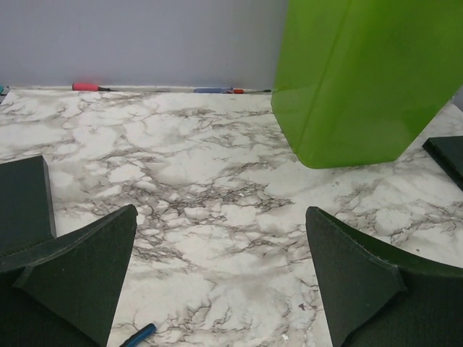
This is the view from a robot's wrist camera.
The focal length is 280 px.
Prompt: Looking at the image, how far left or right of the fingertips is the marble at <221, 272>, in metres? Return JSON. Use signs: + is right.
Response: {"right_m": -0.011}

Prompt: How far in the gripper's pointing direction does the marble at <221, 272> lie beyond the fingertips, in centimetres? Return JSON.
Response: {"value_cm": 6.9}

